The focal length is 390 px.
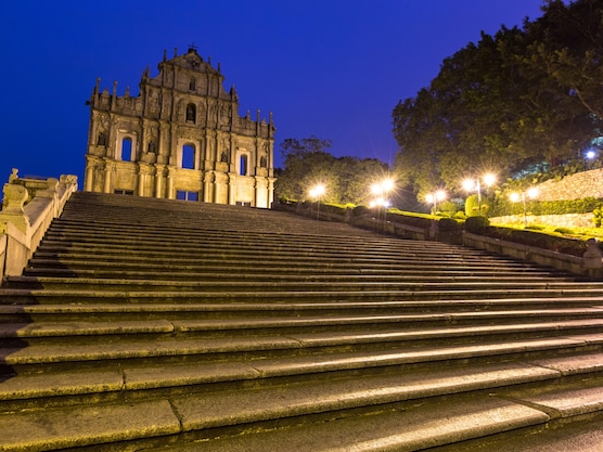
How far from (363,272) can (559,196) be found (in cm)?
2316

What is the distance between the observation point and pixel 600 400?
3963mm

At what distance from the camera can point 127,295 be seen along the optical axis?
5123 mm

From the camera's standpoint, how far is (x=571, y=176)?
25.1 m

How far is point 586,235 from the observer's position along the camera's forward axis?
1442 centimetres

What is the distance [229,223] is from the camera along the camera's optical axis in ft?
46.1

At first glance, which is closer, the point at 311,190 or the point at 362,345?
the point at 362,345

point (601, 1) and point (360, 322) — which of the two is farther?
point (601, 1)

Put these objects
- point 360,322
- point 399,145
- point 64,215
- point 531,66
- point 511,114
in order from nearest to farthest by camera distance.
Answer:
point 360,322 → point 64,215 → point 531,66 → point 511,114 → point 399,145

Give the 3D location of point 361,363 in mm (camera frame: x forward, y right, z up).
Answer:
(4063, 626, -1438)

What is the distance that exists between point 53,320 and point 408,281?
21.1ft

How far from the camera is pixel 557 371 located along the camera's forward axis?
448cm

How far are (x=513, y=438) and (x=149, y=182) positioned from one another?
3644 centimetres

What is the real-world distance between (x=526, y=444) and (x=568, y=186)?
26.8 metres

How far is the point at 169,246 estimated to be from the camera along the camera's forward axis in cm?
874

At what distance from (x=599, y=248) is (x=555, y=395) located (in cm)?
987

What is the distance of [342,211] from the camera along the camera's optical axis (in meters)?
22.0

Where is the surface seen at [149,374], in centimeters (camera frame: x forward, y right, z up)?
(339, -135, -132)

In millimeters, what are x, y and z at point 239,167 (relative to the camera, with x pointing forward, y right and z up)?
(39829, -6469, 6063)

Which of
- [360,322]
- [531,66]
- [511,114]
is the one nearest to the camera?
[360,322]

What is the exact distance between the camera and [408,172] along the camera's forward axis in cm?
3416

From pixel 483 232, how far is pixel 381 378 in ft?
40.4

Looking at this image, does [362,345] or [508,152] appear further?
[508,152]
